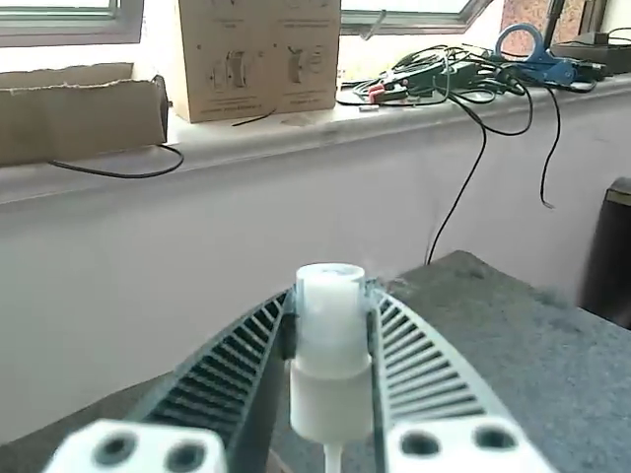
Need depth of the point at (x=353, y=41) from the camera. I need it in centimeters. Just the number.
108.0
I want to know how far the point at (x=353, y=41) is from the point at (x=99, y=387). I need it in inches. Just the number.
36.8
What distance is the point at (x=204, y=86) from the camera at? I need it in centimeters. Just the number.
44.7
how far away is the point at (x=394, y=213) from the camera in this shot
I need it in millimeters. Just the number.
636
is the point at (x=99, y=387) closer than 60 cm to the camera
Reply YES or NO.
YES
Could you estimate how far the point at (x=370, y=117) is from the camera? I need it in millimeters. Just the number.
517
